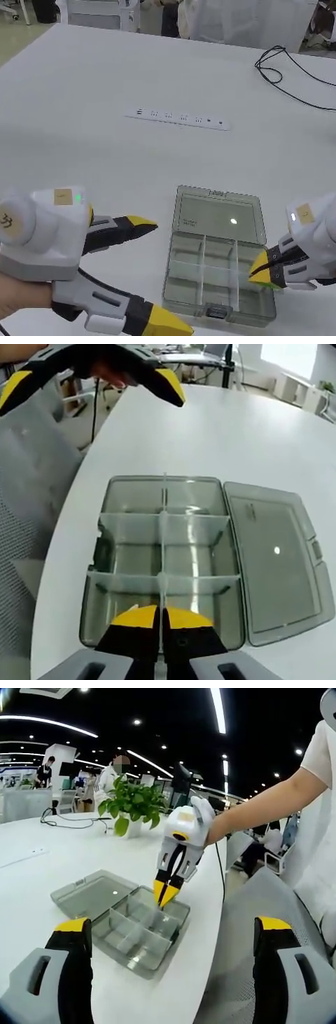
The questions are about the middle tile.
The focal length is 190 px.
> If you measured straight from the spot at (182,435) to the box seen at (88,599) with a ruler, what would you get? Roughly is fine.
312 mm
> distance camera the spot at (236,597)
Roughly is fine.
124 mm
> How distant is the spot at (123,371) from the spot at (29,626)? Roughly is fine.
300 mm
